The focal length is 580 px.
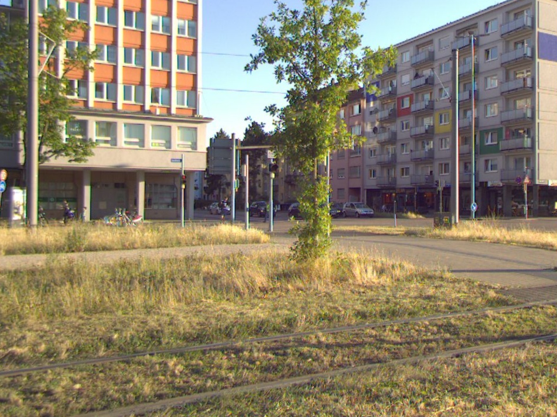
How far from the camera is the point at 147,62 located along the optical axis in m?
46.9

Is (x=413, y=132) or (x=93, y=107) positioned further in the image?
(x=413, y=132)

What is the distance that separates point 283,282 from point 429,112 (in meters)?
62.1

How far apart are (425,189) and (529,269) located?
66.1 meters

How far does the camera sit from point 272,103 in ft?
33.7

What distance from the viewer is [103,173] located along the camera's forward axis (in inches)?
2035

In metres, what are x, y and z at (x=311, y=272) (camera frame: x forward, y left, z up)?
(9.84, -0.58, -1.05)

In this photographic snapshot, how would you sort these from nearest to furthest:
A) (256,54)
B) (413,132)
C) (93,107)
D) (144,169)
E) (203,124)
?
(256,54) → (93,107) → (203,124) → (144,169) → (413,132)

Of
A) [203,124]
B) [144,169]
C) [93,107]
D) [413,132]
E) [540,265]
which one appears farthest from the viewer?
[413,132]

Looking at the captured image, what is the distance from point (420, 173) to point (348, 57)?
5887cm

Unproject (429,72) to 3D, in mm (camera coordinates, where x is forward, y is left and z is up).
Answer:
(66081, -17808, 15480)

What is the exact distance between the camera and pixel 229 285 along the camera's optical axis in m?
9.30

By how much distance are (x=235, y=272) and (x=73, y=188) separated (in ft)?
149

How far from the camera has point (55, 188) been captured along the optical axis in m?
51.2

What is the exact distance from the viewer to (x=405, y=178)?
70836 millimetres

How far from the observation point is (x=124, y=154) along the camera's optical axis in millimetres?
45843

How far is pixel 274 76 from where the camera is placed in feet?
32.1

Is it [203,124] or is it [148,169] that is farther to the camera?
[148,169]

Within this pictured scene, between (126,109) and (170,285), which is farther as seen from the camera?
(126,109)

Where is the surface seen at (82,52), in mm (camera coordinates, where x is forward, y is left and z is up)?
(45231, 14768, 11454)

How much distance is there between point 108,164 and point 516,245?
125 feet

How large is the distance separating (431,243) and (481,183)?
156 feet

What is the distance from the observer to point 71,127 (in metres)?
44.8
